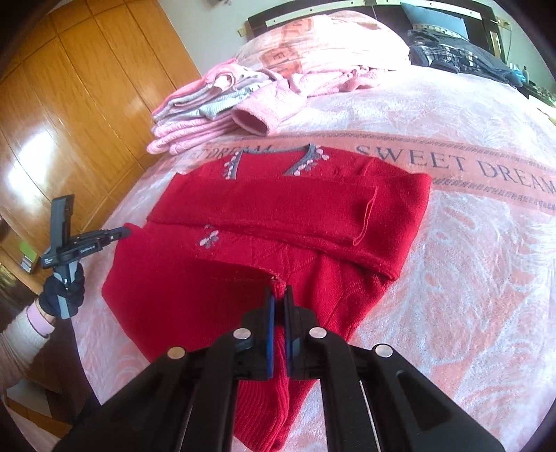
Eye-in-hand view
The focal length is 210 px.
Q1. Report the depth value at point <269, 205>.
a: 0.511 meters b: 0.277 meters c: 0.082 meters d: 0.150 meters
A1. b

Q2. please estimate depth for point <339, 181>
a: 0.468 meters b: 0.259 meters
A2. b

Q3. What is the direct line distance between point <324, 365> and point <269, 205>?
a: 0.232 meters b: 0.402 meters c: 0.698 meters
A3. a

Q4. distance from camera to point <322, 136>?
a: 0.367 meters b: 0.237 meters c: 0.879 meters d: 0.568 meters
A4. a

